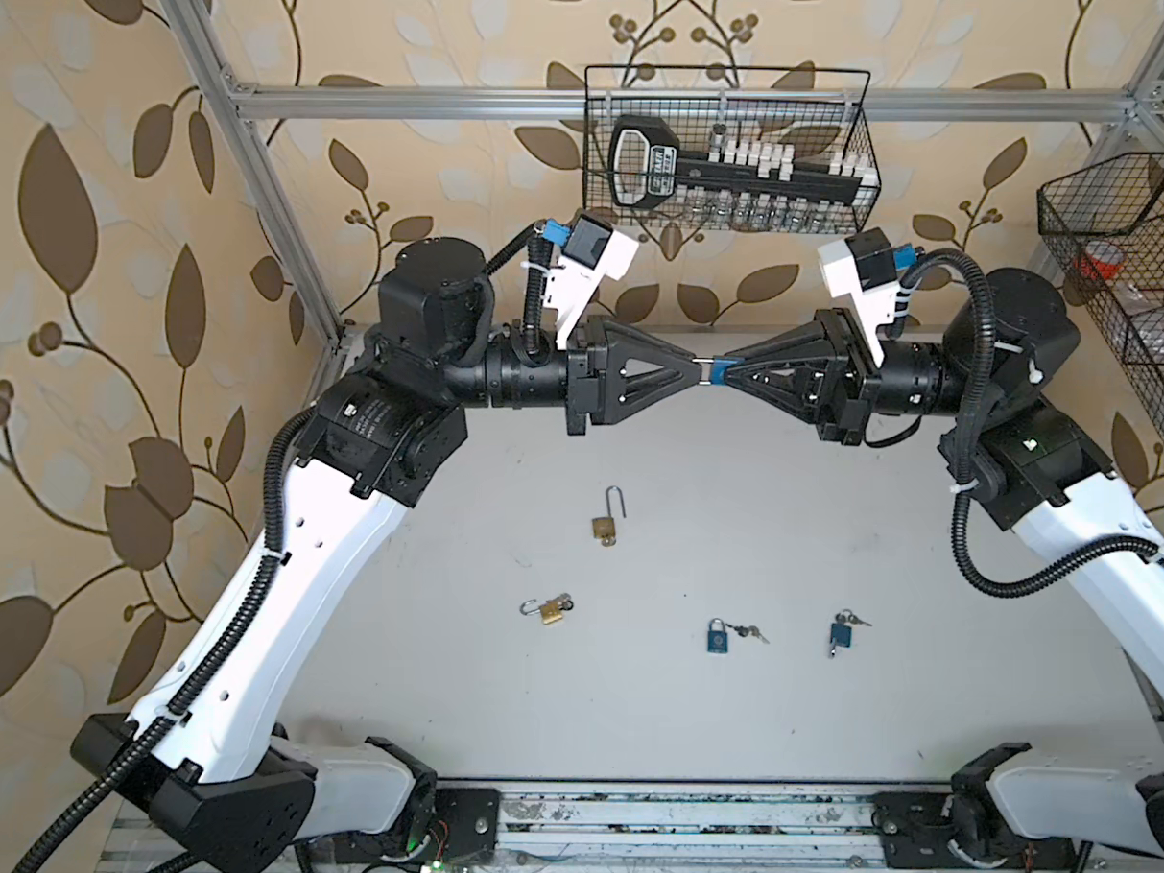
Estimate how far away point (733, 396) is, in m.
0.541
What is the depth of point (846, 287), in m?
0.481
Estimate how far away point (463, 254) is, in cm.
45.4
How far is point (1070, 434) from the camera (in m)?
0.496
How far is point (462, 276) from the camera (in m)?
0.436
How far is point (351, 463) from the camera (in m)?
0.430
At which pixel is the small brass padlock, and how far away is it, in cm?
(551, 612), 90.4 cm
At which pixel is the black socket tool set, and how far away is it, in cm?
(748, 191), 87.4 cm
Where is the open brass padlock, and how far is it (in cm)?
(604, 529), 98.2 cm
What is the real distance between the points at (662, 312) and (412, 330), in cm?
84.3
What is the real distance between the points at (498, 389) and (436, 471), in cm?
7.1
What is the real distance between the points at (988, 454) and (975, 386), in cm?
5.5
